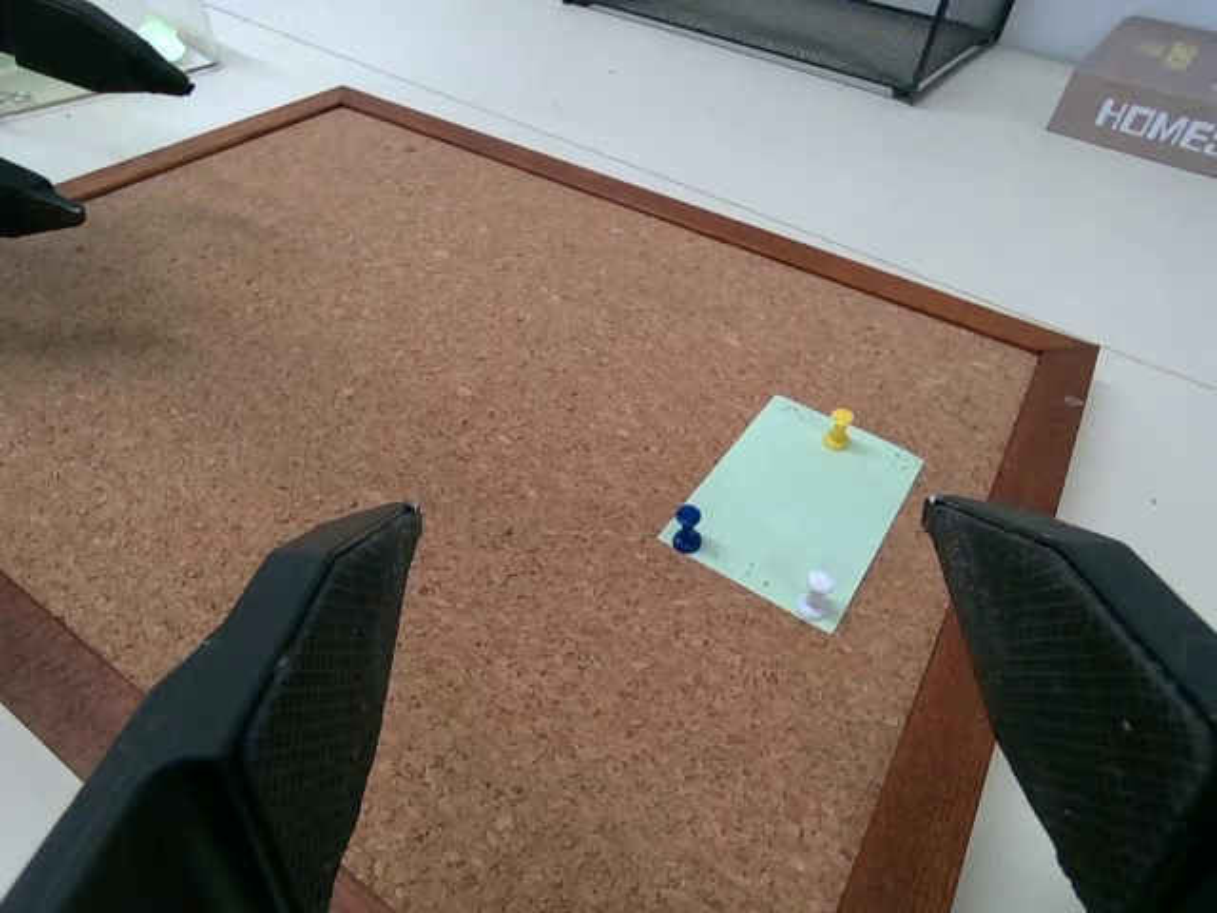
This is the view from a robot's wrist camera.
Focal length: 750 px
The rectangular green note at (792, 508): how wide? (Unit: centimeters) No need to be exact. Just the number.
5
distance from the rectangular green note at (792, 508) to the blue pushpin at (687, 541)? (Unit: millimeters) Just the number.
35
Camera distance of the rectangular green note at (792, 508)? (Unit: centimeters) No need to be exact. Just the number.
21
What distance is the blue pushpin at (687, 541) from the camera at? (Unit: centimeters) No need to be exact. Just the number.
20
